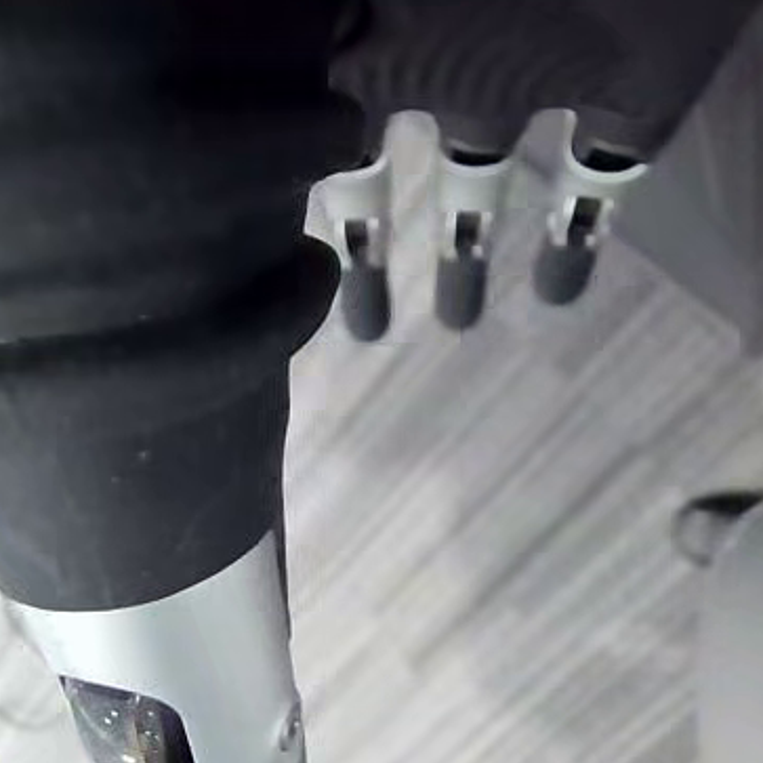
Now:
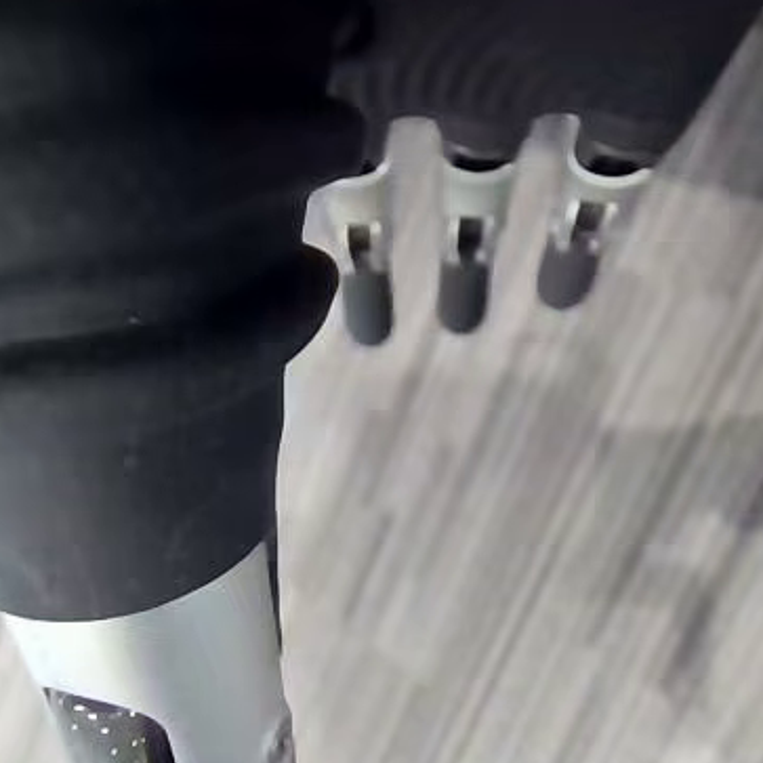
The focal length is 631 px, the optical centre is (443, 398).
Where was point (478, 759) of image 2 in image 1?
hidden
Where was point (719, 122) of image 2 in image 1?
hidden
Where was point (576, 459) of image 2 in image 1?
[386, 453]
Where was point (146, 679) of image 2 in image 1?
on the gripper
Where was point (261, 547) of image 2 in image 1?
on the gripper
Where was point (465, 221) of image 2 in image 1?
on the gripper
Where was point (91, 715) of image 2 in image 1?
on the gripper
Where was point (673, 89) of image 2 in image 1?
on the gripper
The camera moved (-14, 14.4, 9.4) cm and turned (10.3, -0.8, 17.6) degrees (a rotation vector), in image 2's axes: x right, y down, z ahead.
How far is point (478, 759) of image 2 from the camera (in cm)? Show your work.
In image 1: hidden, so can't triangulate
Depth by eye ≈ 61.3 cm
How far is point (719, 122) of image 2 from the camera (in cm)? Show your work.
In image 1: hidden, so can't triangulate
Depth by eye ≈ 56.6 cm
